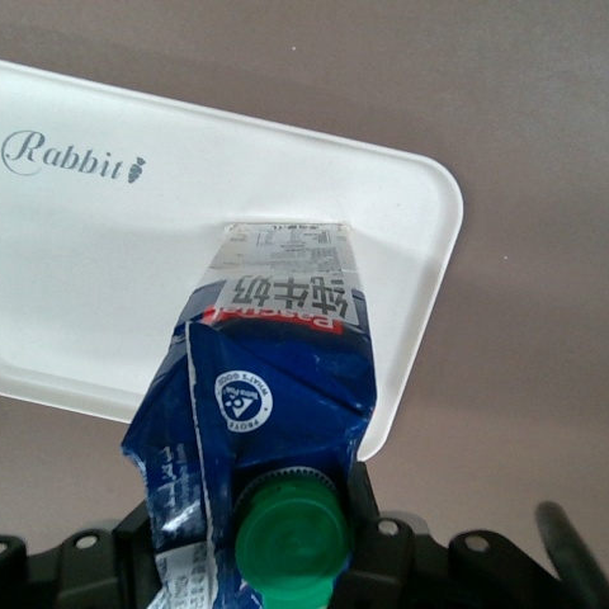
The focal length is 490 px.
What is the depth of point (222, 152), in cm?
28.1
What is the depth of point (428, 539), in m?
0.118
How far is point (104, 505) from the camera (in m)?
0.393
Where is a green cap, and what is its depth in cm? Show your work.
Location: (293, 532)
Endpoints: (236, 541), (349, 541)
Apparent span = 349 - 236 = 113 px
True span ~ 2.8 cm
Distance from the camera = focal length * true span / apparent span = 490 * 2.8 / 113 = 12.1 cm
